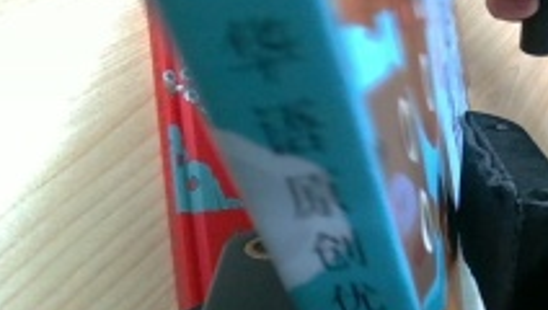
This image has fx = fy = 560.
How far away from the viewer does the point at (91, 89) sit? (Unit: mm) 237 mm.
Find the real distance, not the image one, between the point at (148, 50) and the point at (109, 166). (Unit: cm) 5.9 cm.
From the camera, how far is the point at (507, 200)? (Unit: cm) 7.7 cm.
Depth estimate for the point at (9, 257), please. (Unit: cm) 19.9 cm.
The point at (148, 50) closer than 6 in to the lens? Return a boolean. False
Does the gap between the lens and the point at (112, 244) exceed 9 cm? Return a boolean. True
